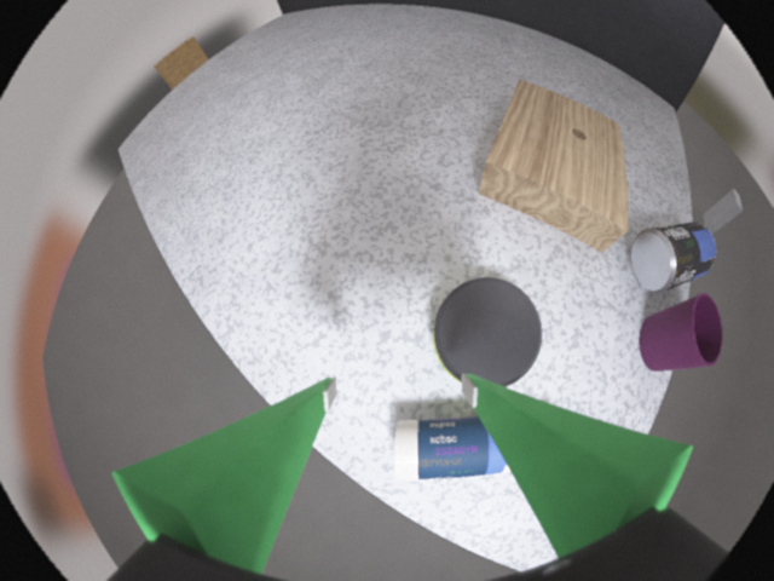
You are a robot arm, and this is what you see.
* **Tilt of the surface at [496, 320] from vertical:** 90 degrees
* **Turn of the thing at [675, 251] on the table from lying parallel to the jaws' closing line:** 8 degrees
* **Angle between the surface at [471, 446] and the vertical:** 72 degrees
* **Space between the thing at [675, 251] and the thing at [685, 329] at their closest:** 1.6 cm
